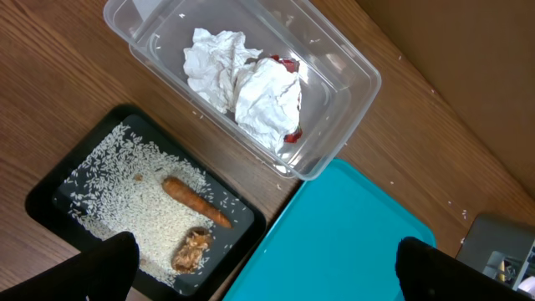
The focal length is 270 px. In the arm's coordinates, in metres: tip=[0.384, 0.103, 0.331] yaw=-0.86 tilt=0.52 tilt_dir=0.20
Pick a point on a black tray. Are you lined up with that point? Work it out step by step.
Black tray: pixel (47, 200)
Where the gripper would land: (208, 171)
Gap right in the picture ≈ -0.213 m
Gap up in the picture ≈ -0.038 m
Picture right, in the arm's axes = (cos(yaw), sin(yaw)) = (cos(-0.86), sin(-0.86)) = (0.652, -0.758)
Picture up, in the arm's axes = (-sin(yaw), cos(yaw)) = (0.758, 0.652)
Move = gap right × picture right + gap up × picture up = -0.213 × (0.652, -0.758) + (-0.038) × (0.758, 0.652) = (-0.168, 0.137) m
Target = tip + move = (0.384, 0.103) + (-0.168, 0.137) = (0.216, 0.240) m
Distance to move = √((-0.168)² + 0.137²) = 0.217 m
Lined up (within 0.02 m)? 0.217 ≥ 0.02, so no
